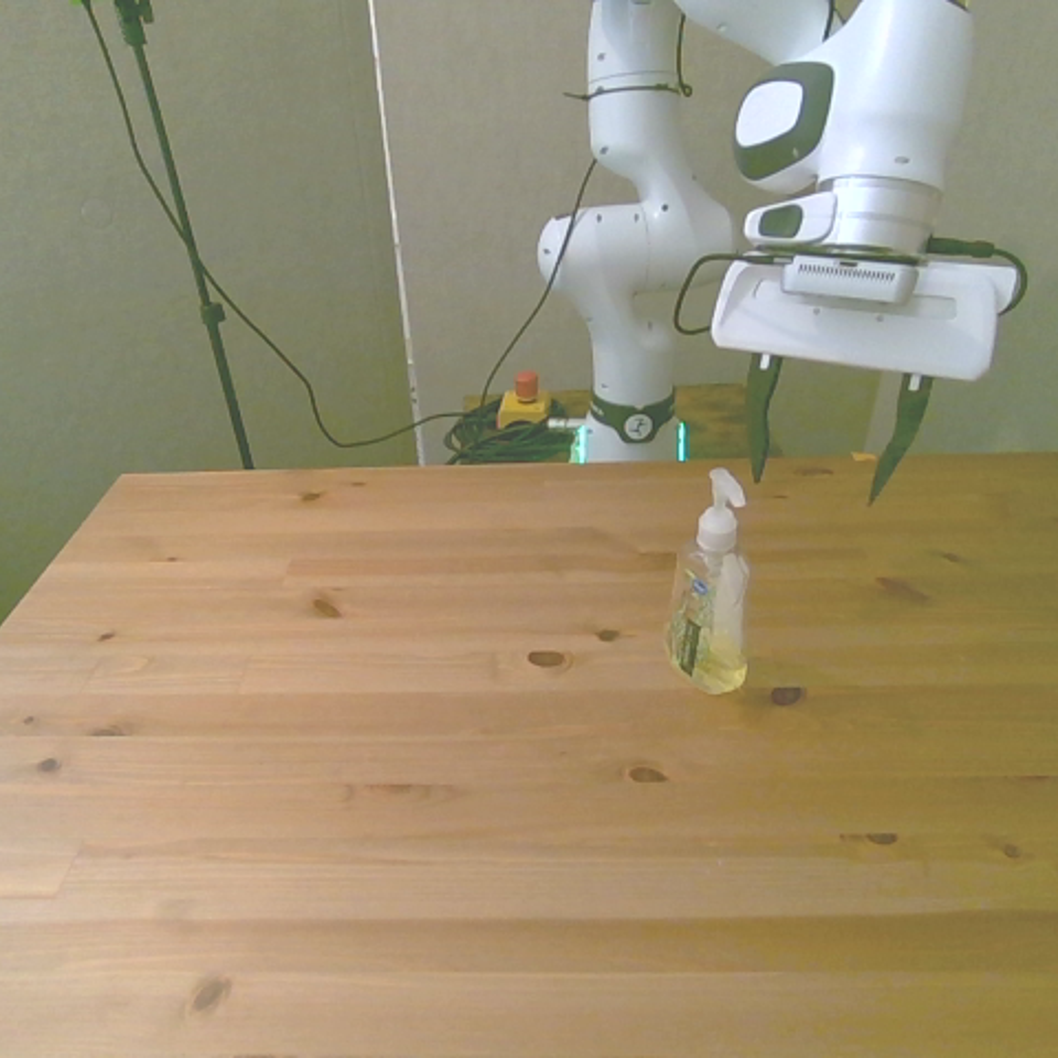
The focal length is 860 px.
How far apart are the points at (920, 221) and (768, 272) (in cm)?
10.6
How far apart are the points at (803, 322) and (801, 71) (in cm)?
18.1
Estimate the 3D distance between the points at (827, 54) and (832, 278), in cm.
16.2
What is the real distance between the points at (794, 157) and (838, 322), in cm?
12.8
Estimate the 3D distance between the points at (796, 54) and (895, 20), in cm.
22.1
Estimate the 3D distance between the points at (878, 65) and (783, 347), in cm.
19.4
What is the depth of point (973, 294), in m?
0.590
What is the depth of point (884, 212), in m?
0.589
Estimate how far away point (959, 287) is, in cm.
59.3
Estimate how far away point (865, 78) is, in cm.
59.0
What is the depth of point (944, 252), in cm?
60.7
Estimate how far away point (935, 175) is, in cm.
59.1
